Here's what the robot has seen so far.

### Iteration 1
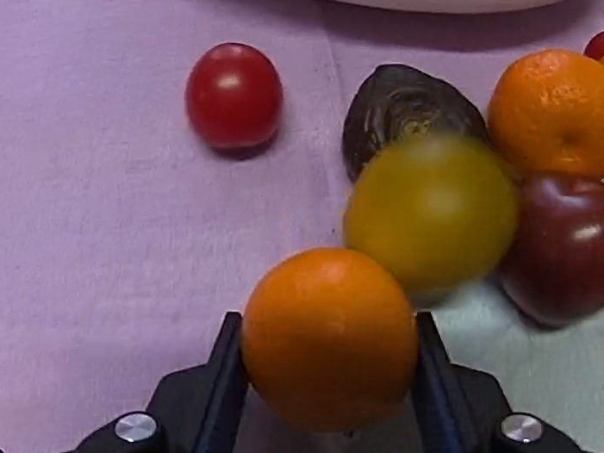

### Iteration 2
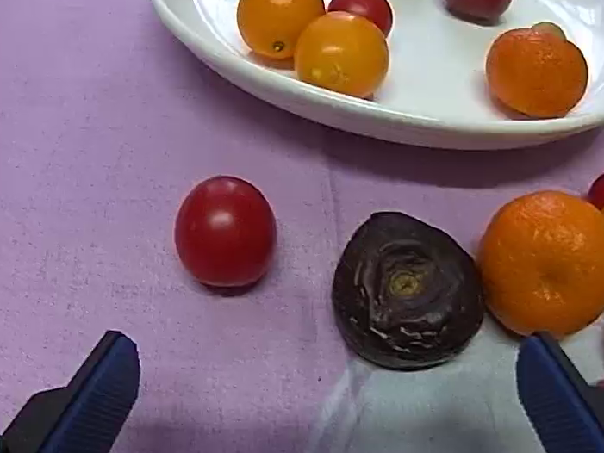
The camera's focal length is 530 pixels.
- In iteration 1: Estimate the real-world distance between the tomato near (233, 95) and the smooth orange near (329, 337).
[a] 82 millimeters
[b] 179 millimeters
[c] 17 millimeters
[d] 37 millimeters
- [a] 82 millimeters
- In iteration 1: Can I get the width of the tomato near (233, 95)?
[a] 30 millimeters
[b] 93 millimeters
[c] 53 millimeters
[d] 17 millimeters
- [a] 30 millimeters
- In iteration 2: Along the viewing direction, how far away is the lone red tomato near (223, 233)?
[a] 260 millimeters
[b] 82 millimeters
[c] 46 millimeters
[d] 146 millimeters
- [d] 146 millimeters
